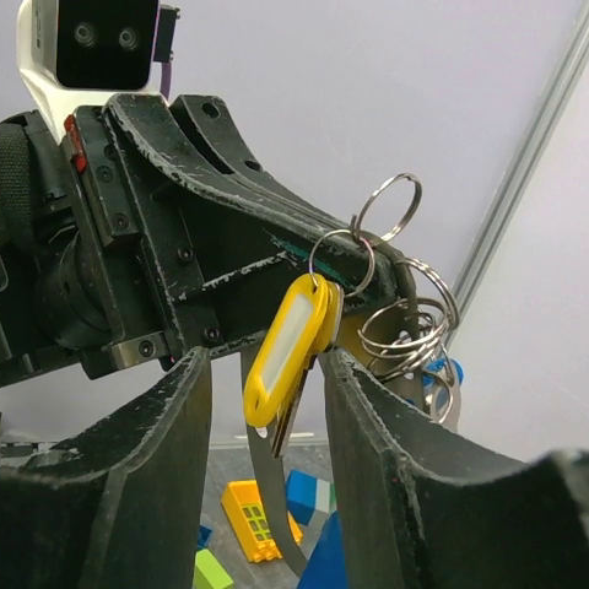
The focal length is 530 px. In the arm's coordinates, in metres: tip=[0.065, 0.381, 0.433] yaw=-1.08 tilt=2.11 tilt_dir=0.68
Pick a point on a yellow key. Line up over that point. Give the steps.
Yellow key: at (285, 355)
Going straight down, the gripper lands at: (267, 355)
Offset right in the picture ≈ 0.005 m
Offset up in the picture ≈ -0.001 m
Picture right, in the arm's axes = (cos(yaw), sin(yaw)) = (cos(-1.08), sin(-1.08)) = (0.471, -0.882)
Picture up, in the arm's axes = (-sin(yaw), cos(yaw)) = (0.882, 0.471)
Move = offset right · picture right + offset up · picture up = 0.005 · (0.471, -0.882) + (-0.001) · (0.882, 0.471) = (0.001, -0.005) m
Goal = tip + move = (0.065, 0.381) + (0.001, -0.005) = (0.066, 0.376) m
Length of the move = √(0.001² + (-0.005)²) = 0.005 m
Lined up before the move (within 0.02 m)? 0.005 < 0.02, so yes
